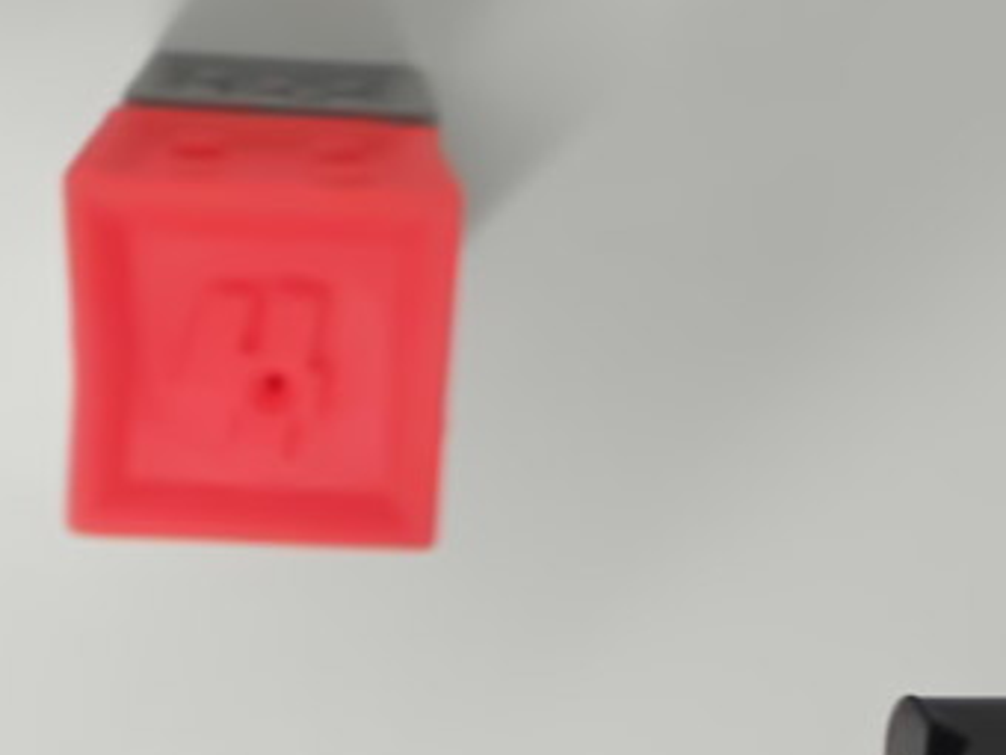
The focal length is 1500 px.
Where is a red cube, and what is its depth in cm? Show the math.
Position in the image: (267, 238)
Opposite edges: (75, 291), (451, 309)
Apparent span = √((451 - 75)² + (309 - 291)²) = 376 px
True span ≈ 5.1 cm
Distance = focal length × true span / apparent span = 1500 × 5.1 / 376 = 20.3 cm
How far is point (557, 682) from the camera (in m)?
0.340
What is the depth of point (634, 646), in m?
0.338
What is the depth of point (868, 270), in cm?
31.1
